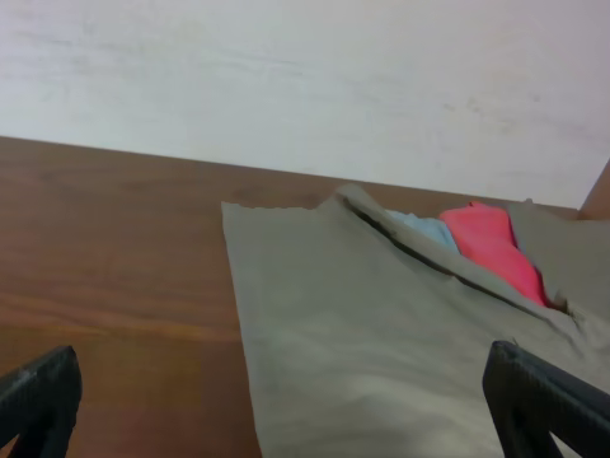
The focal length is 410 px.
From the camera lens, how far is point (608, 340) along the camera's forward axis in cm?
36.3

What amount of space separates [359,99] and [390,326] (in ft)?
1.121

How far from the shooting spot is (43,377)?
78 millimetres

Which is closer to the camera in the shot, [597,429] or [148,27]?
[597,429]

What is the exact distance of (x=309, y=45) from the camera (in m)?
0.529

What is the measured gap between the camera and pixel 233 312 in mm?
346

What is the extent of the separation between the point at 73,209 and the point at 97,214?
2.9cm

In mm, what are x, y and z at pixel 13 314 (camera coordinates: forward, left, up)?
(298, 222, -65)

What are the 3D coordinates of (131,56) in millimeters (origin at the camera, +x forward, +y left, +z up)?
(511, 222, 221)

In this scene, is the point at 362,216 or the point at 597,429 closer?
the point at 597,429

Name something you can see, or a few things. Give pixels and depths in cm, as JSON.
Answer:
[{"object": "pale wall", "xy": [256, 76], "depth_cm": 54.2}, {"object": "khaki garment", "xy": [409, 317], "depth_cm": 35.9}]

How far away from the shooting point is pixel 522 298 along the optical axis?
1.254 ft

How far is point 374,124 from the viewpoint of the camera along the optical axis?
592 millimetres

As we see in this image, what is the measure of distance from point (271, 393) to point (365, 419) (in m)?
0.064

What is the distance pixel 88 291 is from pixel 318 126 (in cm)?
37.7

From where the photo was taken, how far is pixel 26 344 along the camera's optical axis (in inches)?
10.98

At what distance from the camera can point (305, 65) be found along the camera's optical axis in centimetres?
54.1

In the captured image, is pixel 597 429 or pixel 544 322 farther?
pixel 544 322
